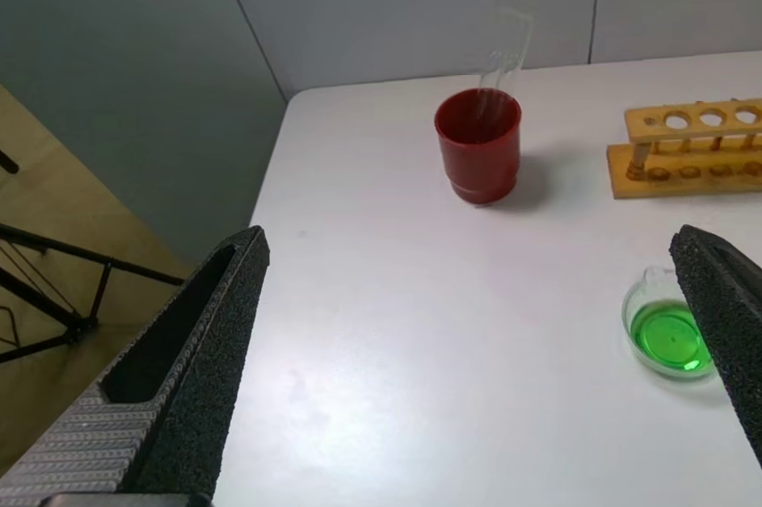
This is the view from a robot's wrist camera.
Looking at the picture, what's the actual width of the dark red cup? approx. 7.3 centimeters
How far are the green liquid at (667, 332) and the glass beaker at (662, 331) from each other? approx. 0.4 centimeters
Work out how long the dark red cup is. approx. 11.3 centimeters
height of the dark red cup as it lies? approx. 9.2 centimeters
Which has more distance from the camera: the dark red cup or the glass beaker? the dark red cup
